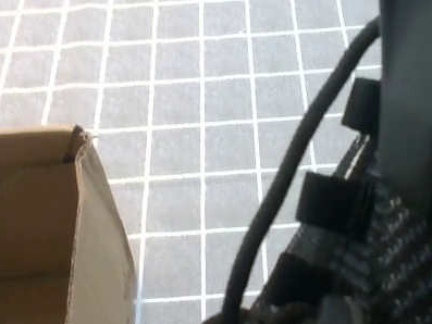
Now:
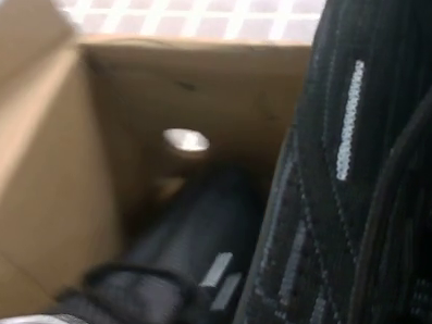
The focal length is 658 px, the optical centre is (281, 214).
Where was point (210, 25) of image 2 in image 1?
out of view
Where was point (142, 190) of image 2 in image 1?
out of view
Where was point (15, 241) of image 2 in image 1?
out of view
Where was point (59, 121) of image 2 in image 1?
out of view
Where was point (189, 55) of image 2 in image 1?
out of view
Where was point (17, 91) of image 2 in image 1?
out of view
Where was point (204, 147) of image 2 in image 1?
out of view
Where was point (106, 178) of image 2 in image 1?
out of view
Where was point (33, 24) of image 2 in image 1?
out of view
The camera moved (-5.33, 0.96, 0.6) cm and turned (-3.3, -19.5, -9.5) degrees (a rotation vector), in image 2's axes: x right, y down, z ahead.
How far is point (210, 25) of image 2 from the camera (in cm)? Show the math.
Match in image 1: out of view, so can't triangulate
Depth by eye ≈ 58.0 cm
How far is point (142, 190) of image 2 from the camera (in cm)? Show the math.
Match in image 1: out of view, so can't triangulate
Depth by eye ≈ 45.8 cm
